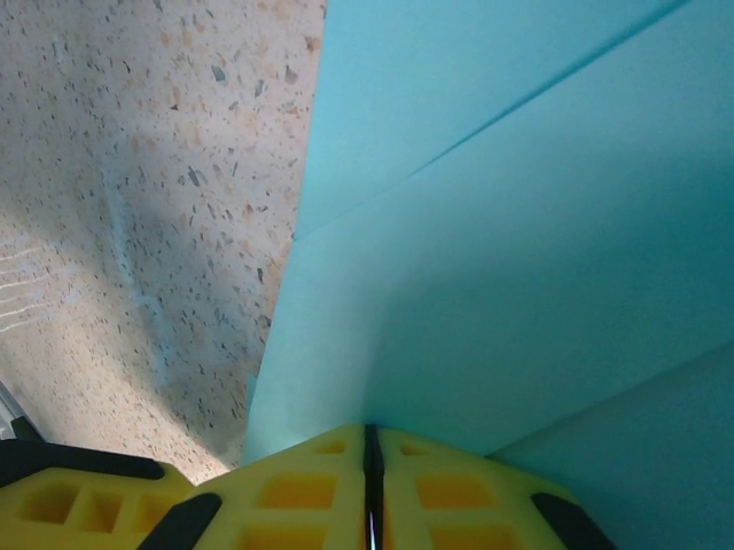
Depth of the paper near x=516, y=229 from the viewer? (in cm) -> roughly 6.0 centimetres
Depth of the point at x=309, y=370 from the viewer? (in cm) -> roughly 10.0 centimetres
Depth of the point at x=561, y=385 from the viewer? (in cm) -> roughly 6.3 centimetres
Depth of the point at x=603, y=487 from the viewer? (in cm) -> roughly 6.3 centimetres
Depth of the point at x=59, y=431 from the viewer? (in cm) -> roughly 32.9 centimetres
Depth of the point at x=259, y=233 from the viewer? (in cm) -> roughly 9.7 centimetres
